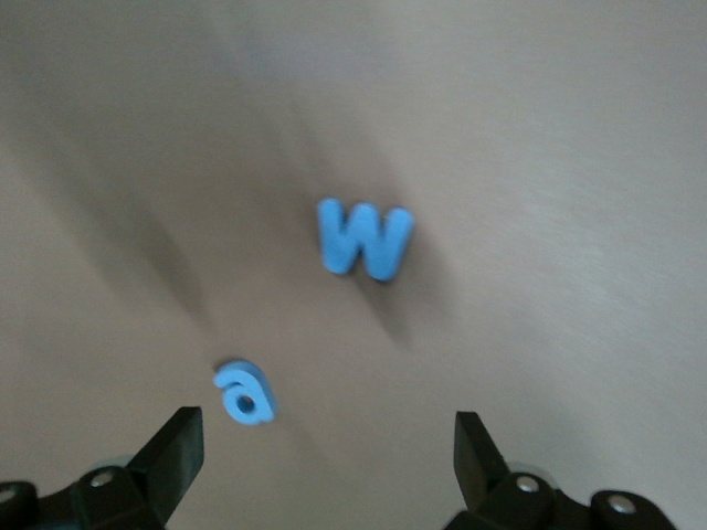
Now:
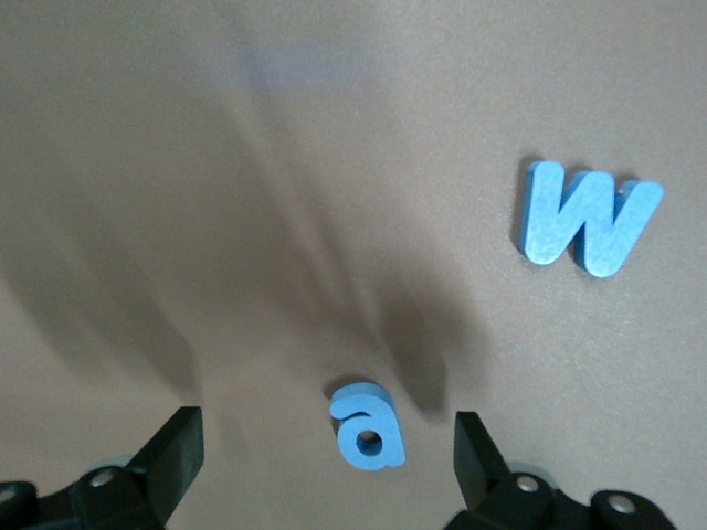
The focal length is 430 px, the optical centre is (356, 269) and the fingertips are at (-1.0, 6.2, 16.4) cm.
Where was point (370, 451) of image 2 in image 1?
[249, 411]
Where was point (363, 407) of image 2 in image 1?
[237, 379]
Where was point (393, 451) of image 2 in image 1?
[264, 410]
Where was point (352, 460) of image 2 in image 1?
[236, 417]
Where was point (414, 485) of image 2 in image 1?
[286, 435]
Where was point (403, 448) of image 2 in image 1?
[271, 408]
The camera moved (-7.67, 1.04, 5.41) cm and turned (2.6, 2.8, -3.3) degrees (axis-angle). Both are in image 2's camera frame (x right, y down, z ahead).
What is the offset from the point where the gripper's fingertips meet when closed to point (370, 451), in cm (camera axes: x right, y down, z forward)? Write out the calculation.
Same point in image 1: (249, 411)
Lens distortion: small
Without the rotation = (249, 411) rotated by (-2.6, -2.8, 3.3) degrees = (216, 428)
Parallax in x = 216 - 370 = -154 px
Pixels from centre = 216 - 356 = -140 px
Depth = (focal length · move right - pixels from centre · move ahead) / parallax = (430 · (-7.67) - (-140) · 5.41) / (-154) = (-3298.1 - (-757.4)) / (-154) = -2540.7 / (-154) = 16.5 cm
Right of the camera = (x - centre x) · depth / focal length = (370 - 356) · 16.5 / 430 = 0.5 cm
Down from the camera = (y - centre y) · depth / focal length = (451 - 269) · 16.5 / 430 = 7.0 cm
From the fingertips = (right, down, depth) - fingertips = (0.5, 7.0, 16.5) - (-1.0, 6.2, 16.4) = (1.5, 0.8, 0.1) cm
Would closing now pinch that exact spot? yes
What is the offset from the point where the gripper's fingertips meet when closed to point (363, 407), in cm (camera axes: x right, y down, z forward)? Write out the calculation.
Same point in image 1: (237, 379)
Lens distortion: small
Without the rotation = (237, 379) rotated by (-2.6, -2.8, 3.3) degrees = (205, 394)
Parallax in x = 205 - 363 = -158 px
Pixels from centre = 205 - 356 = -151 px
Depth = (focal length · move right - pixels from centre · move ahead) / parallax = (430 · (-7.67) - (-151) · 5.41) / (-158) = (-3298.1 - (-816.91)) / (-158) = -2481.19 / (-158) = 15.7 cm
Right of the camera = (x - centre x) · depth / focal length = (363 - 356) · 15.7 / 430 = 0.3 cm
Down from the camera = (y - centre y) · depth / focal length = (407 - 269) · 15.7 / 430 = 5.0 cm
From the fingertips = (right, down, depth) - fingertips = (0.3, 5.0, 15.7) - (-1.0, 6.2, 16.4) = (1.3, -1.2, -0.7) cm
Would closing now pinch that exact spot? maybe
